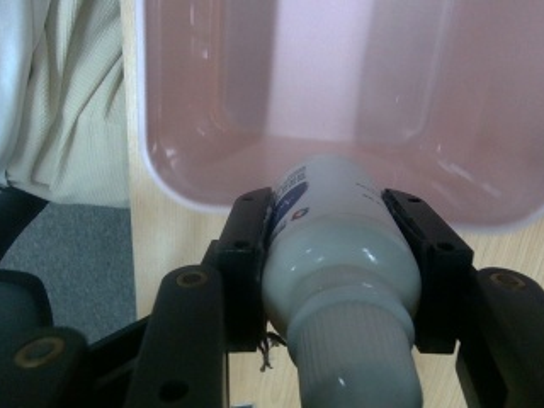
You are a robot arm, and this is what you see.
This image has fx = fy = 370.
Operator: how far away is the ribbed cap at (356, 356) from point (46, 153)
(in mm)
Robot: 324 millimetres
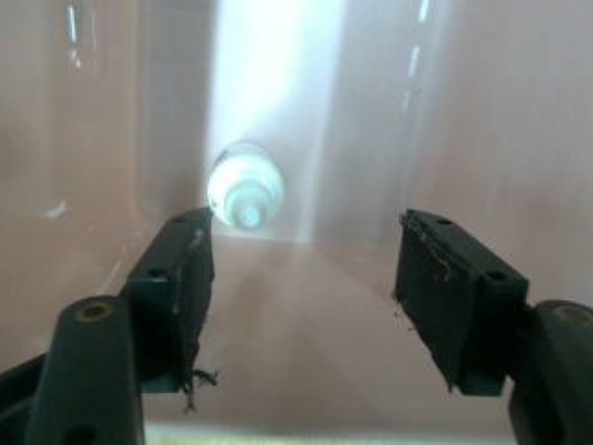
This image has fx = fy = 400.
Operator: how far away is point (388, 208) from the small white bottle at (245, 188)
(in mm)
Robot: 96 millimetres
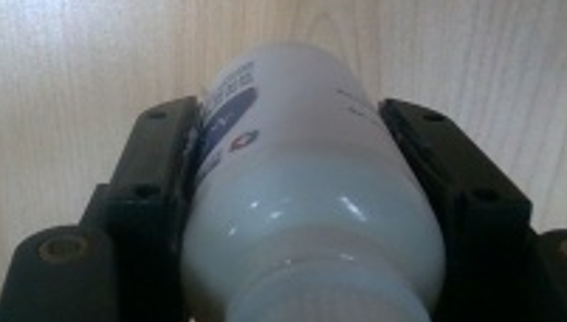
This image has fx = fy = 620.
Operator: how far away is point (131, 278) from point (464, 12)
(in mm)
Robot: 145 millimetres
